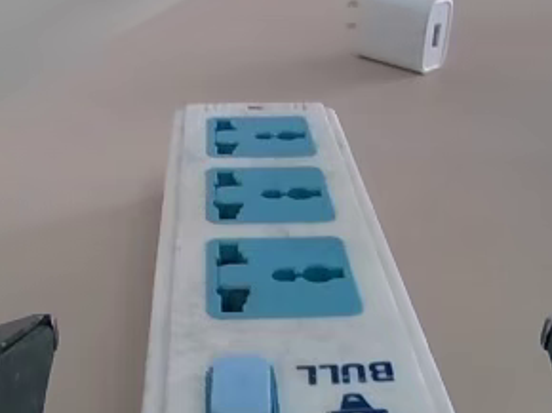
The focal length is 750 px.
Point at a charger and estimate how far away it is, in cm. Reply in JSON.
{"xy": [404, 27], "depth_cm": 37.9}
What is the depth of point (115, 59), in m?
0.423
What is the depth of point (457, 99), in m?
0.366
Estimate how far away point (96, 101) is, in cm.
36.8
